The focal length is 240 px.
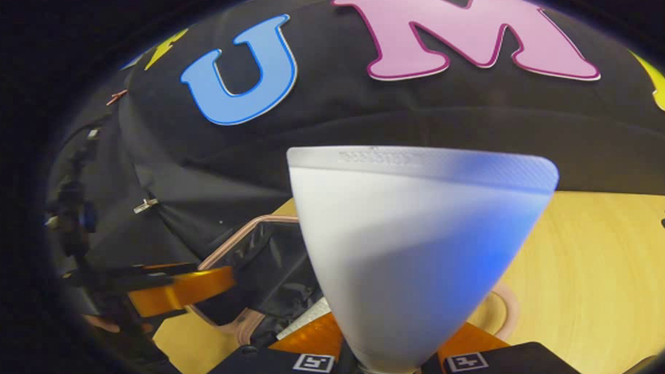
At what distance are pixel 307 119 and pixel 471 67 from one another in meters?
0.301

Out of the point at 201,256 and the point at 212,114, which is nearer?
the point at 212,114

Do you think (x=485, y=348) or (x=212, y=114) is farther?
(x=212, y=114)

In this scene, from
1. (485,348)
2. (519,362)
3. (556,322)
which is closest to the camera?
(519,362)

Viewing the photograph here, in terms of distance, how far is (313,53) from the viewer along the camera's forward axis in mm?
334

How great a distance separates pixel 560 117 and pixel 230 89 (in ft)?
2.024

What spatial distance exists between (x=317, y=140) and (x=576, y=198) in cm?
54.7

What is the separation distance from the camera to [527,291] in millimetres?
176

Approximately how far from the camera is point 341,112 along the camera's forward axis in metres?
0.390

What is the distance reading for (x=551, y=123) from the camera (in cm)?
22.9

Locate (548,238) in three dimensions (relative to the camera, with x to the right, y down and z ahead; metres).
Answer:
(0.326, 0.078, 0.228)

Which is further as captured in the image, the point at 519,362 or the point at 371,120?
the point at 371,120

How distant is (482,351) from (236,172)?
2.228 ft

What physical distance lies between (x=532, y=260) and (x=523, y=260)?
14mm

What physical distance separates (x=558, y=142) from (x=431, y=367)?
41.8cm

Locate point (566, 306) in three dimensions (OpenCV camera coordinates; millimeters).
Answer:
(268, 151, 124)

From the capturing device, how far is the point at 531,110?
9.33 inches

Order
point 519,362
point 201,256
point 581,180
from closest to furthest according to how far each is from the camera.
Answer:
1. point 519,362
2. point 581,180
3. point 201,256

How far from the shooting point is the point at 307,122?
0.430 m

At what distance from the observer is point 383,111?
360 mm

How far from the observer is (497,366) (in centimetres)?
3.9

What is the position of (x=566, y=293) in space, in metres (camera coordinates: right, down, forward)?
(0.281, 0.138, 0.139)

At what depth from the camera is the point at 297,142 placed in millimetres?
474
